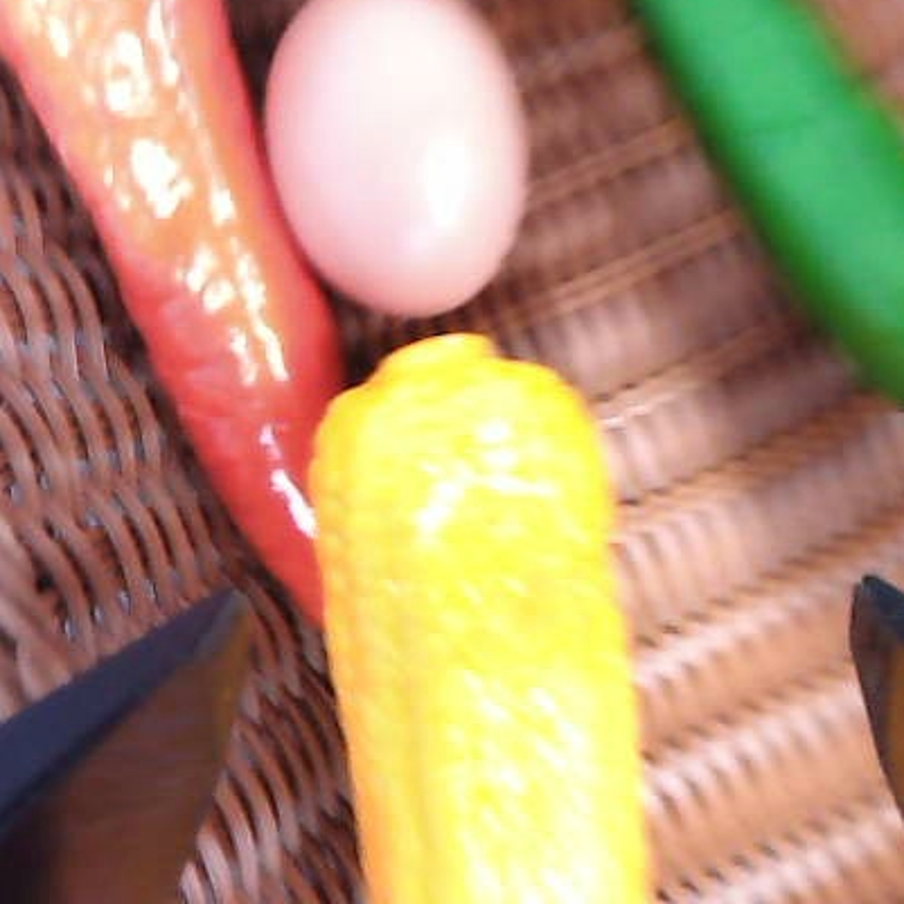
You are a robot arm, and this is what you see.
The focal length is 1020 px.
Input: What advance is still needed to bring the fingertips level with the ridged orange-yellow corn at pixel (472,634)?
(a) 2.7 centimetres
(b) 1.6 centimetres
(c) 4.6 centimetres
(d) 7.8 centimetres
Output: b
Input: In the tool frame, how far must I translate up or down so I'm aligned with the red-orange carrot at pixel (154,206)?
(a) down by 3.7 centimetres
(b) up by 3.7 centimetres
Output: b
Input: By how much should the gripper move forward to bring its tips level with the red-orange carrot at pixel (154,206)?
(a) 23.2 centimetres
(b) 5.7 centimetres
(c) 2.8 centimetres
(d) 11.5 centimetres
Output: b
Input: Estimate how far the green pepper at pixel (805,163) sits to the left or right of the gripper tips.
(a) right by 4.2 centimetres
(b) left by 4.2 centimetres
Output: a
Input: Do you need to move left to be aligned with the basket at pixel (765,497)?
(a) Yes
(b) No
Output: b
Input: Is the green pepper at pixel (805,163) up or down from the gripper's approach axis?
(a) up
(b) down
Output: a
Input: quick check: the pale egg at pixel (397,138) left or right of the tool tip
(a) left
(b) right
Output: a
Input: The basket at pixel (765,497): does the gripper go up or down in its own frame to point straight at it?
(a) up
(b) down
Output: b
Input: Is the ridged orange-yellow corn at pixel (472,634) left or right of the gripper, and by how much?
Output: Left by 1.2 centimetres
